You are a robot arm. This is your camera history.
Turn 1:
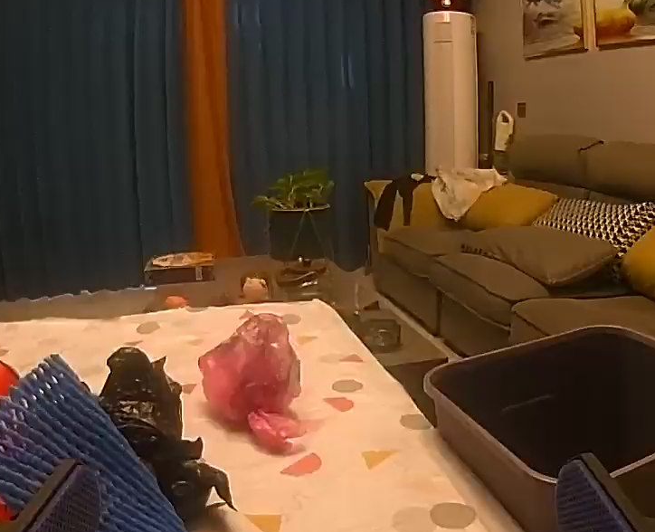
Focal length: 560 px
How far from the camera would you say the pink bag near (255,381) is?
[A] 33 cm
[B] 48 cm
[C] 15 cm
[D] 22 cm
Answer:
[B] 48 cm
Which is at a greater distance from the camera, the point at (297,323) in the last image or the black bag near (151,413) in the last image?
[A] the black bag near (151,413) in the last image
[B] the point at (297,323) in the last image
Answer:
[B] the point at (297,323) in the last image
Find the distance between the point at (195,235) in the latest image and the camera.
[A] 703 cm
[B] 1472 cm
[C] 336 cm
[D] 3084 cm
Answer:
[C] 336 cm
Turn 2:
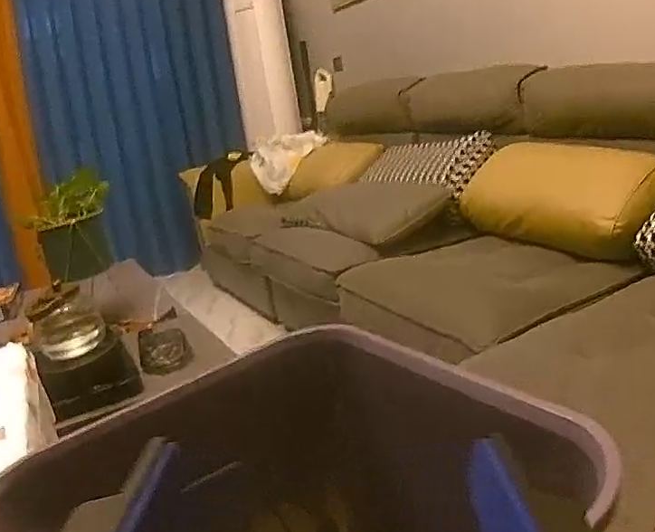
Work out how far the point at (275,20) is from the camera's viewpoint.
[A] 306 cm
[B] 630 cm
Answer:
[A] 306 cm
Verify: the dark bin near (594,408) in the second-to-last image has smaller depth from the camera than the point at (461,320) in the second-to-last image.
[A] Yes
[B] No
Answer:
[A] Yes
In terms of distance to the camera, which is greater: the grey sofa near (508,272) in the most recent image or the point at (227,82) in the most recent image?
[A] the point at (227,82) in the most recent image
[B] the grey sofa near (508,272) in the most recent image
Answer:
[A] the point at (227,82) in the most recent image
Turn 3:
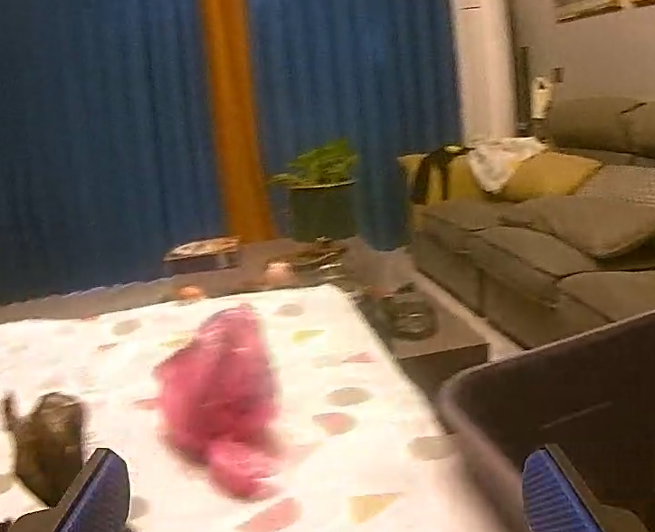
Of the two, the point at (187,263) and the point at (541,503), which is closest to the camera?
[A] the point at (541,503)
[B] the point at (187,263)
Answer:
[A] the point at (541,503)
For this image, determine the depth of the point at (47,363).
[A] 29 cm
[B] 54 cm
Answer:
[B] 54 cm
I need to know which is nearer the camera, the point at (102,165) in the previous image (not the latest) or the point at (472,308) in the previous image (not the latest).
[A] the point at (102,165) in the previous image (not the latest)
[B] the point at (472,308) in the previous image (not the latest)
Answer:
[B] the point at (472,308) in the previous image (not the latest)
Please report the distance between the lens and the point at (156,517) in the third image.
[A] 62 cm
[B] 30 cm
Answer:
[B] 30 cm
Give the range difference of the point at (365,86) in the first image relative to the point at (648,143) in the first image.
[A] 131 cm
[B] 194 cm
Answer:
[A] 131 cm
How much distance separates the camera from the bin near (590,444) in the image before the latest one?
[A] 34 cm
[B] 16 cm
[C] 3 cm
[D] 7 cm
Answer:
[B] 16 cm
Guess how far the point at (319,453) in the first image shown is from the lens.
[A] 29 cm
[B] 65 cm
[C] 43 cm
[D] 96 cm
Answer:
[C] 43 cm
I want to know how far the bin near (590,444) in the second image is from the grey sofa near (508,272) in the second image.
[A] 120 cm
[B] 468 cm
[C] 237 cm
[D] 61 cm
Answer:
[A] 120 cm
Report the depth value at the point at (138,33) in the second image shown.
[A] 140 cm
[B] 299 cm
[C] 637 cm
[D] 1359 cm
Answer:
[B] 299 cm
